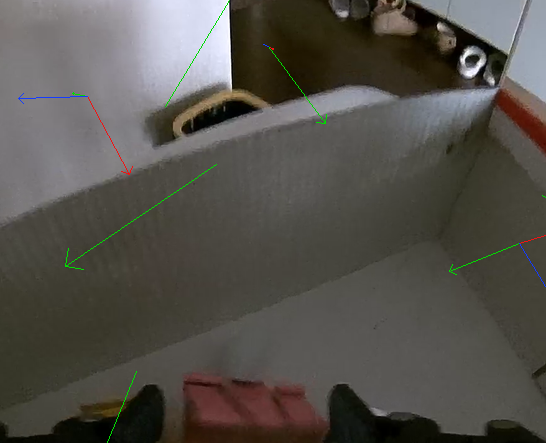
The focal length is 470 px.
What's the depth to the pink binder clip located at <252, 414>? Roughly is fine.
About 5 inches
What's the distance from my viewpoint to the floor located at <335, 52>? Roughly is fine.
About 73 inches
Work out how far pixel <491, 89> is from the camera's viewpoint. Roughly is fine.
About 7 inches
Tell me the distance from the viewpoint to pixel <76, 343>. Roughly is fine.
About 7 inches
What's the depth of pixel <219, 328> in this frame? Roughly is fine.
About 8 inches
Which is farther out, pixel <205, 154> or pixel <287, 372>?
Pixel <287, 372>
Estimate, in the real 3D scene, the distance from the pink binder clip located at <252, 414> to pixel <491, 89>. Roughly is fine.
About 6 inches
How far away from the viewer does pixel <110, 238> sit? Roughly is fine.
About 6 inches
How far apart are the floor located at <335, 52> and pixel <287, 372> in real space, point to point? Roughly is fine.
About 72 inches
